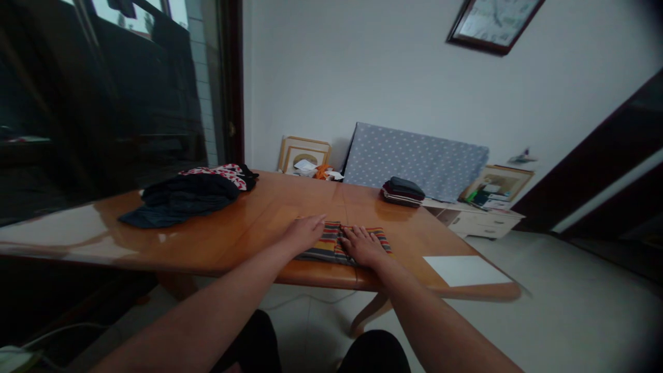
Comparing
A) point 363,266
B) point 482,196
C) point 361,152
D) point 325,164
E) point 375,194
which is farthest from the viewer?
point 482,196

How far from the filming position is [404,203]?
868mm

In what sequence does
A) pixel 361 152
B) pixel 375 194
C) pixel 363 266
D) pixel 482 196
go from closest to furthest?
pixel 363 266 < pixel 375 194 < pixel 361 152 < pixel 482 196

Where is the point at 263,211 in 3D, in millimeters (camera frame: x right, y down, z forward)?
(-243, 95, 581)

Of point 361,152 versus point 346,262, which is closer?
point 346,262

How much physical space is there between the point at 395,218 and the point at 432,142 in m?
1.20

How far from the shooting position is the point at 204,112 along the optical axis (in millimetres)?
1287

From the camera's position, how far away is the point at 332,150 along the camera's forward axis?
1.69 m

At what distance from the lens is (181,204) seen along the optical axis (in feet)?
1.52

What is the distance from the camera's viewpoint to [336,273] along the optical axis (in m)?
0.38

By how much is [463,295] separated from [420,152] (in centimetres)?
148.3

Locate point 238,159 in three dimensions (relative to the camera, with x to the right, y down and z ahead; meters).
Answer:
(-0.840, -0.378, 1.473)

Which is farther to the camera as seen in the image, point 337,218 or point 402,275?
point 337,218

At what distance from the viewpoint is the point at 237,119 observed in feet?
4.29

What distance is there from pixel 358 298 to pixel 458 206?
157.4 centimetres

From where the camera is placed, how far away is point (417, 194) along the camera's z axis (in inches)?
31.17

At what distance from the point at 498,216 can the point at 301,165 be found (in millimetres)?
2303

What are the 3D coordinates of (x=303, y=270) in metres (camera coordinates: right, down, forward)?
(-0.067, 0.237, 0.373)

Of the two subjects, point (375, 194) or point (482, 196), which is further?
point (482, 196)

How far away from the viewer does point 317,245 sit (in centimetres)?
39.9

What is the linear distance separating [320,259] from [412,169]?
156.4 centimetres

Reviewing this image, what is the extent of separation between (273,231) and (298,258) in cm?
13.5

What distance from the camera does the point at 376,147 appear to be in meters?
1.48
